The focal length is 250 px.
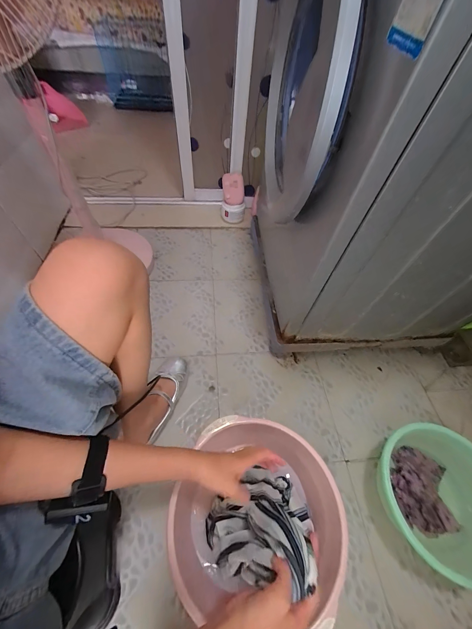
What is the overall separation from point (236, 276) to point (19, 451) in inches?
29.74

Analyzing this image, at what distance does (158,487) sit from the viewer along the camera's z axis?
55.0cm

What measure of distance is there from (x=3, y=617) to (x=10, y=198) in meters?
0.957

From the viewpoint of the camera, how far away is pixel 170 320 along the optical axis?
808 millimetres

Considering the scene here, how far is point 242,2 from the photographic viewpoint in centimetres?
76.7

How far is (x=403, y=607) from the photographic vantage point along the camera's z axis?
0.484 metres

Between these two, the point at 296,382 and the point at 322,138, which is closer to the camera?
the point at 322,138

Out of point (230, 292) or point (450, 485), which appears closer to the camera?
point (450, 485)

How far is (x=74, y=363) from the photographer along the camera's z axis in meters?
0.287

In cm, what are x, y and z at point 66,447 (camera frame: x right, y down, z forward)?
(-19.8, 15.6, 29.1)

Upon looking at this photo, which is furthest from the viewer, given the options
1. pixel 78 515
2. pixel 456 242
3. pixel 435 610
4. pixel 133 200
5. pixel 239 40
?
pixel 133 200

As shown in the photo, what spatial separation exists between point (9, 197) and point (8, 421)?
820mm

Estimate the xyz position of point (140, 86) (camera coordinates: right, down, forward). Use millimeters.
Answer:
(-584, -1389, 1514)

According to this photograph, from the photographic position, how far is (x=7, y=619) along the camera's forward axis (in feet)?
0.837

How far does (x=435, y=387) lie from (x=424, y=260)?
1.680 feet

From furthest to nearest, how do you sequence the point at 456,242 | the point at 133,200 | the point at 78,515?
1. the point at 133,200
2. the point at 456,242
3. the point at 78,515

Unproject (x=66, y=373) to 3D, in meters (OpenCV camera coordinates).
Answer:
(-0.194, 0.067, 0.284)

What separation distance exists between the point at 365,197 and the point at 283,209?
173 mm

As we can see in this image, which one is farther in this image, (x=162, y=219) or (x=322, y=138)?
(x=162, y=219)

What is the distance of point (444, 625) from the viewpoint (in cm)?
47.1

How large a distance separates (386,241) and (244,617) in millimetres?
519

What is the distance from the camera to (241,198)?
105.4cm

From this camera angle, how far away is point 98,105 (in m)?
1.702
